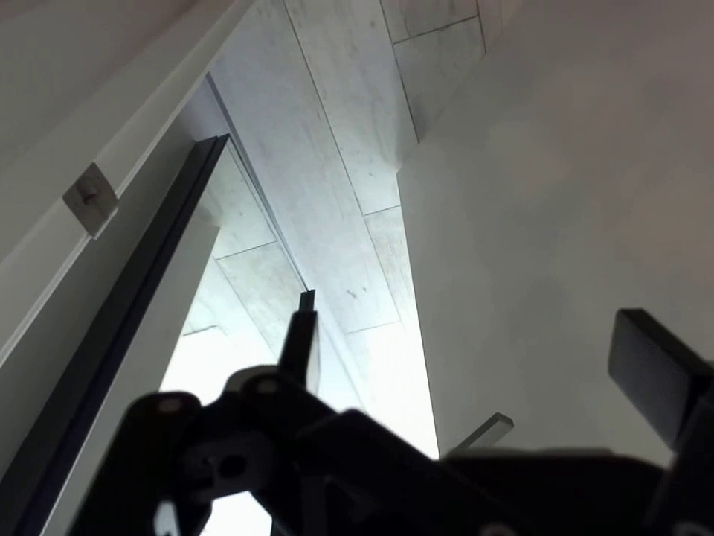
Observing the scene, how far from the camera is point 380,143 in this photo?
4.500ft

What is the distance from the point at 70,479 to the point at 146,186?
18.96 inches

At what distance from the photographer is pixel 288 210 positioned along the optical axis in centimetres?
147.9

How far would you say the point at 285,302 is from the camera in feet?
5.491

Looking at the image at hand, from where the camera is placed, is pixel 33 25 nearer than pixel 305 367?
No

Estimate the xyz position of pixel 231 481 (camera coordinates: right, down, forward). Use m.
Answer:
(-0.026, 0.045, 0.115)

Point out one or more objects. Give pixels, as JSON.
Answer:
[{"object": "lever", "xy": [487, 430]}]

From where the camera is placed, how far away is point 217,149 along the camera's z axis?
99.0 cm

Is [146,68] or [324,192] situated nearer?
[146,68]

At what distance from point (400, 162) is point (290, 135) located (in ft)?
0.940

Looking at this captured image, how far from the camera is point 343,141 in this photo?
136.7 centimetres

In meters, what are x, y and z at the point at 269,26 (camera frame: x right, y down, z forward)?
(-0.192, -0.530, 1.203)

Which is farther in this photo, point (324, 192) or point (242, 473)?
point (324, 192)

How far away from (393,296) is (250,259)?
1.463 feet

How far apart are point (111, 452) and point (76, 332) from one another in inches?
22.79

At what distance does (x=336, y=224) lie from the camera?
4.956 ft

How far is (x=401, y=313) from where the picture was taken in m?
1.713

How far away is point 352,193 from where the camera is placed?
1.454 m
